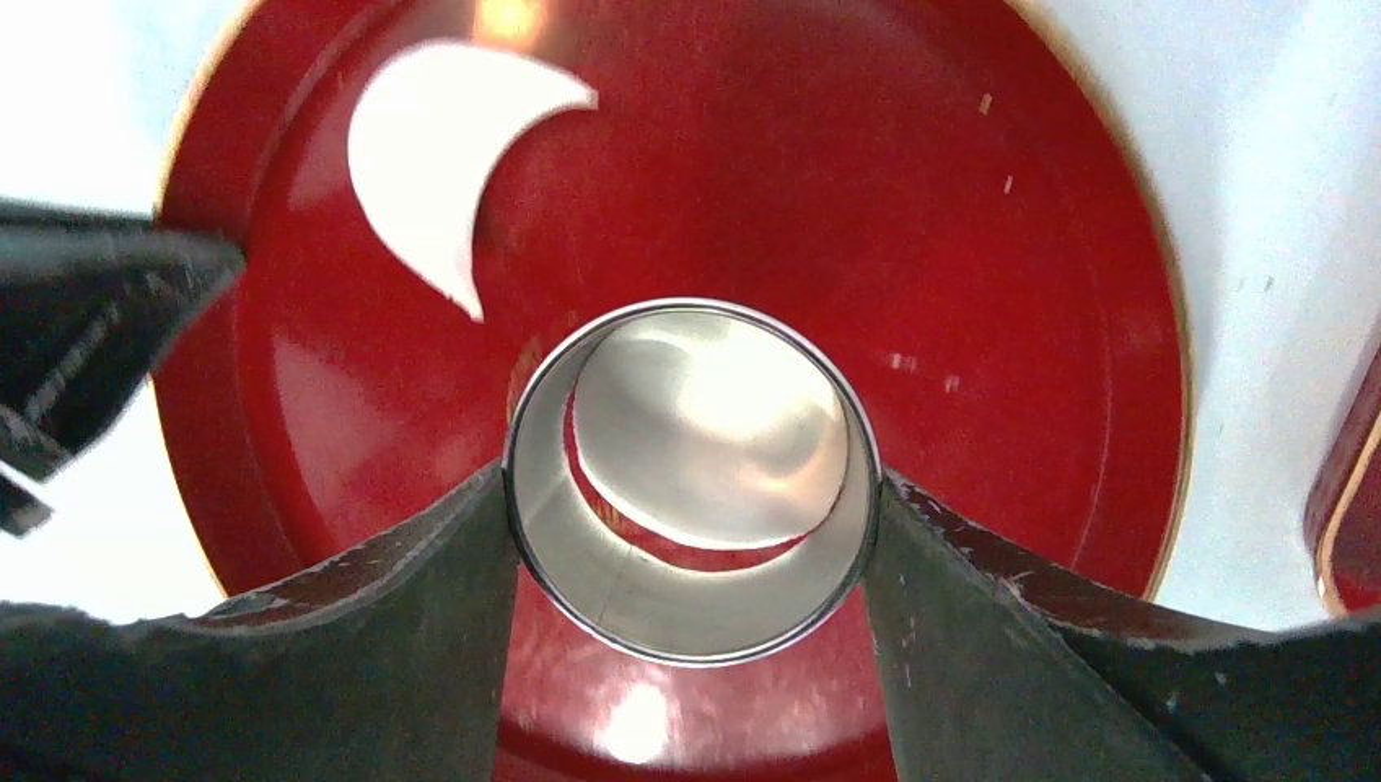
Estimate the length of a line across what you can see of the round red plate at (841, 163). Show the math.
True span ≈ 27.8 cm
Edge pixels: (230, 294), (1173, 296)
Apparent span = √((1173 − 230)² + (296 − 294)²) = 943 px
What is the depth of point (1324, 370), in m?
0.174
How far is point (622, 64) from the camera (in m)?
0.192
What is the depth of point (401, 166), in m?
0.199
